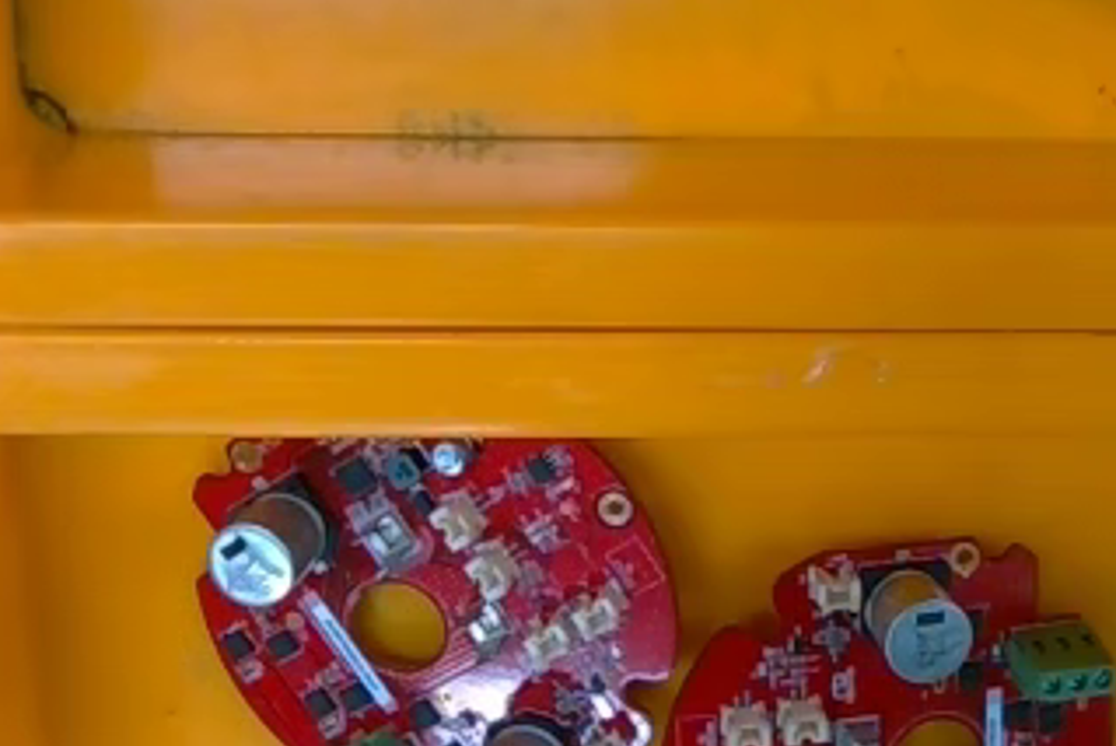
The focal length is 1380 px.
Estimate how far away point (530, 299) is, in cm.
18.9
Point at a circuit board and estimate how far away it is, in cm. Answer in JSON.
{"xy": [551, 586], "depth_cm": 25.5}
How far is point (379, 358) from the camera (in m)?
0.190
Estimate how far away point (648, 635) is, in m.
0.255
